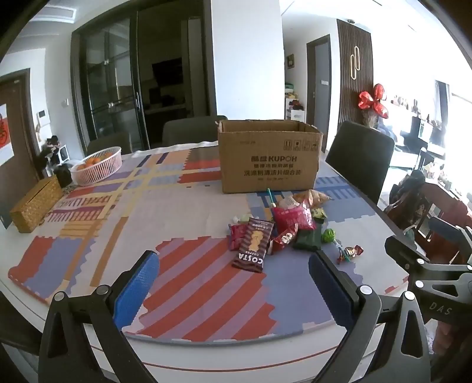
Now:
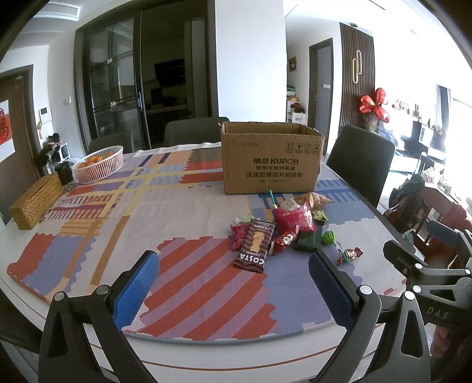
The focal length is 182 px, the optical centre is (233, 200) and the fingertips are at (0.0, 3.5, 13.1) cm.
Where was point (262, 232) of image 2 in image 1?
[261, 231]
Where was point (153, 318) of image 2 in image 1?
[152, 319]
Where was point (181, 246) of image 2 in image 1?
[180, 246]
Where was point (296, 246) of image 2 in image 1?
[295, 245]
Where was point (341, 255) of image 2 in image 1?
[341, 253]
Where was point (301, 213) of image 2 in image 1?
[299, 211]
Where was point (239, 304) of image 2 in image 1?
[239, 304]
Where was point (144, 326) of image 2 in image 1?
[143, 328]
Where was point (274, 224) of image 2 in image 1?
[273, 222]
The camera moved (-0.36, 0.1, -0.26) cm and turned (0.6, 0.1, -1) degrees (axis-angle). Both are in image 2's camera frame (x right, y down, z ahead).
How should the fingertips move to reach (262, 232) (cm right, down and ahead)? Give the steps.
Same point in image 1: (261, 231)
Lens distortion: small
Corrected for the turn = (261, 231) rotated by (-0.6, -0.1, 1) degrees = (260, 233)
Parallax in x = 260 - 262 = -2 px, too small to triangulate
Estimated depth ≈ 29.3 cm
Right of the camera ≈ 4.7 cm
Down from the camera ≈ 5.3 cm
From the fingertips = (right, down, depth) - fingertips = (4.7, 5.3, 29.3) - (0.0, 3.5, 13.1) = (4.7, 1.8, 16.2) cm
Is that point where the fingertips would close? no
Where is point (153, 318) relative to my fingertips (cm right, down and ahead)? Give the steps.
Same point in image 1: (152, 319)
Lens distortion: too large to triangulate
Estimated depth ≈ 18.7 cm
Right of the camera ≈ -10.7 cm
Down from the camera ≈ 15.7 cm
From the fingertips = (right, down, depth) - fingertips = (-10.7, 15.7, 18.7) - (0.0, 3.5, 13.1) = (-10.7, 12.2, 5.6) cm
Is that point where the fingertips would close? no
